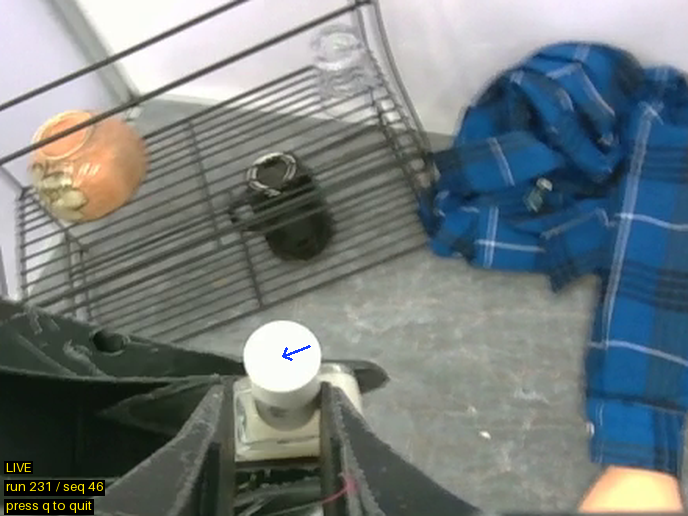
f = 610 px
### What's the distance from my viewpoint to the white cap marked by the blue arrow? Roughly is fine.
13 centimetres.

